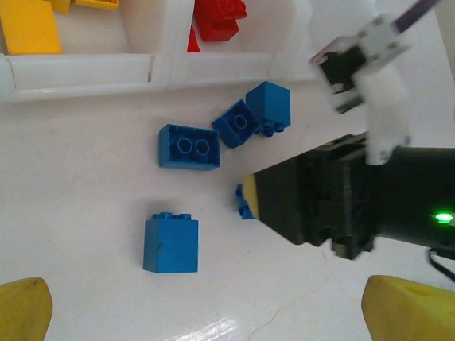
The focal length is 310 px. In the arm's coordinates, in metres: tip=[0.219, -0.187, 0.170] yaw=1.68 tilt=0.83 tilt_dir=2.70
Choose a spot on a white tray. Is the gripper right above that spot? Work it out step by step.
White tray: at (81, 71)
Where the gripper would land: (98, 269)
Offset right in the picture ≈ -0.028 m
Offset up in the picture ≈ 0.128 m
Picture right, in the arm's axes = (cos(yaw), sin(yaw)) = (cos(1.68), sin(1.68)) = (-0.109, 0.994)
Picture up, in the arm's axes = (-sin(yaw), cos(yaw)) = (-0.994, -0.109)
Move = offset right * picture right + offset up * picture up = -0.028 * (-0.109, 0.994) + 0.128 * (-0.994, -0.109) = (-0.124, -0.042) m
New position = tip + move = (0.219, -0.187) + (-0.124, -0.042) = (0.095, -0.229) m
Length of the move = sqrt((-0.124)^2 + (-0.042)^2) = 0.131 m
Lined up (within 0.02 m)? 0.131 >= 0.02, so no
